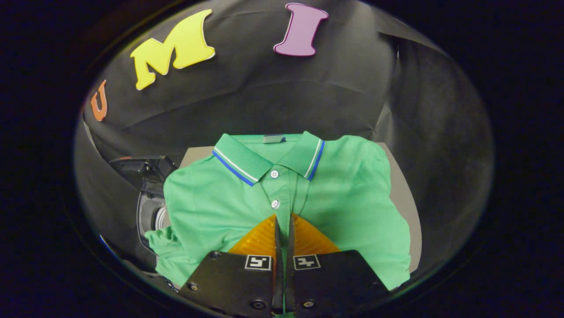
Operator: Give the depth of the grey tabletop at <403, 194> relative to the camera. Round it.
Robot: Depth: 14 cm.
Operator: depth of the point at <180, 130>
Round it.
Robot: Close to 50 cm.
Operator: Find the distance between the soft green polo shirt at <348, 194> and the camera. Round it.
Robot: 14 cm.
